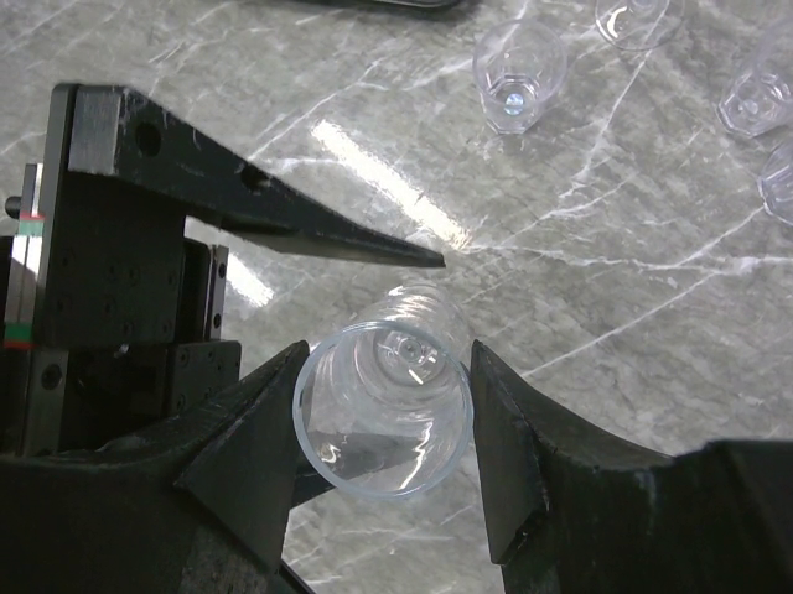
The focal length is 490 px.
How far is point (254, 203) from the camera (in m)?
0.14
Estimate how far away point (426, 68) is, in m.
0.42
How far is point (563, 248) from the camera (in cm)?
39.3
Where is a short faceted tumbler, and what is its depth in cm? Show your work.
Position in the image: (518, 56)
Edges: (475, 76), (564, 76)
Size in the image = 564 − 475 = 89 px
Real size ≈ 7.3 cm
Depth = focal length × real size / size in the image = 490 × 7.3 / 89 = 40.2 cm
